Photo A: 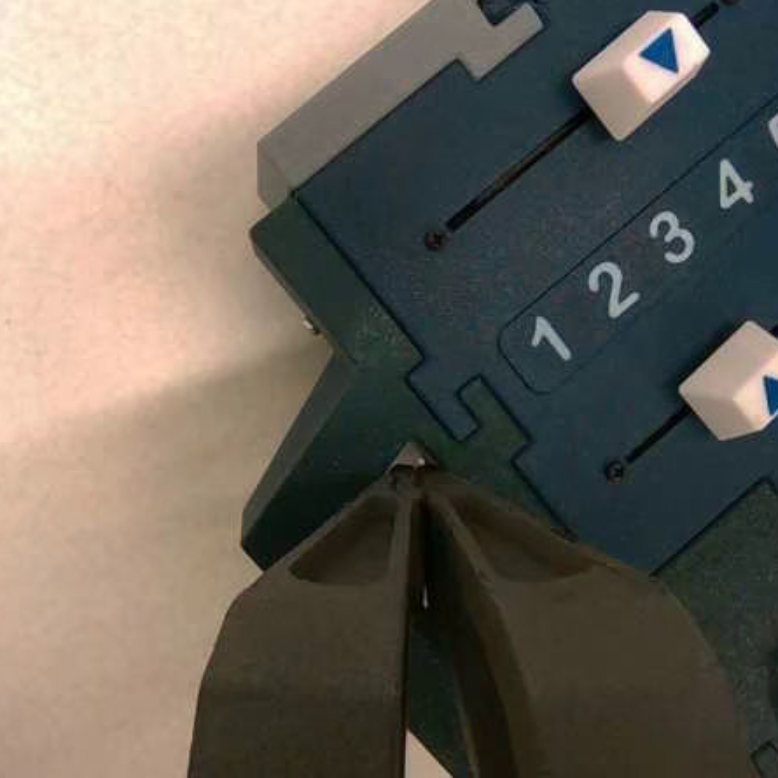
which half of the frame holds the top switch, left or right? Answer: right
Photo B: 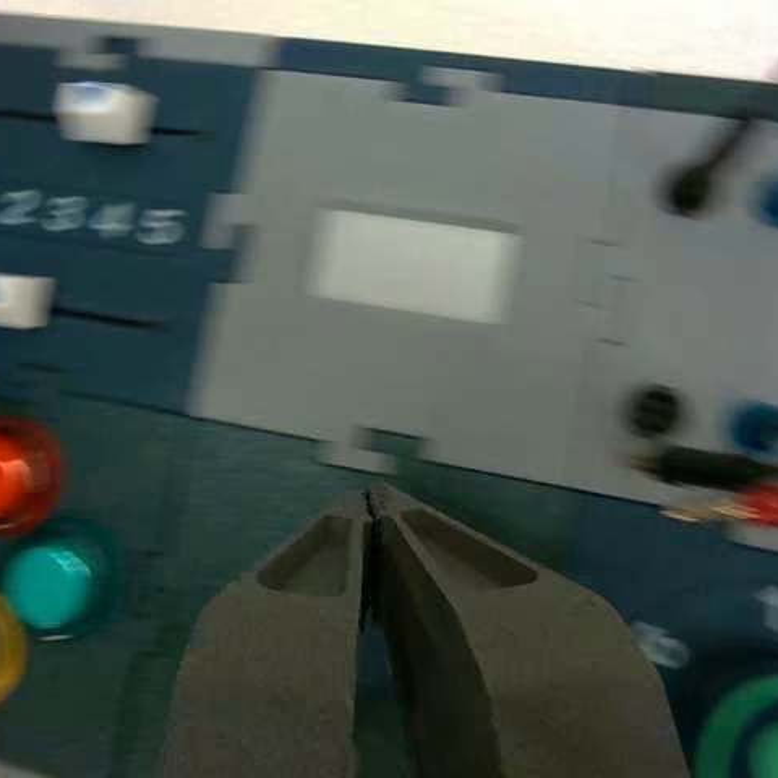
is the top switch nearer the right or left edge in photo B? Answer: left
